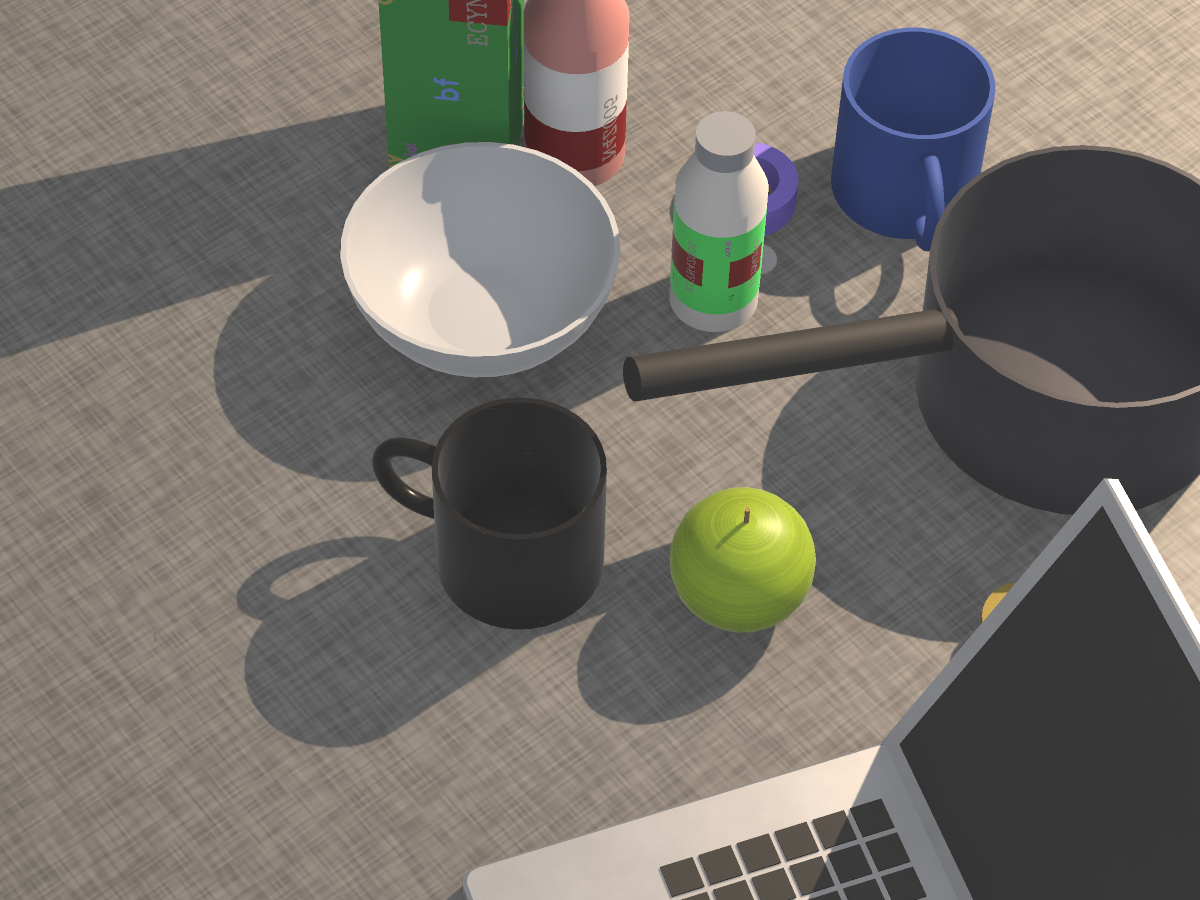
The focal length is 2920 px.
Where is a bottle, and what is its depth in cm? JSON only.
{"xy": [718, 226], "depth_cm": 148.6}
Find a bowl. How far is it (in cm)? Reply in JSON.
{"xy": [480, 257], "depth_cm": 157.7}
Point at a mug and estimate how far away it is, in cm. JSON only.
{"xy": [511, 492], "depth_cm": 148.7}
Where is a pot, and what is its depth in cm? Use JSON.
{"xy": [1047, 310], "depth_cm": 156.3}
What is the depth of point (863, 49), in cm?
156.9
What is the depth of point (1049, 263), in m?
1.579
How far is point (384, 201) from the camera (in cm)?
154.9
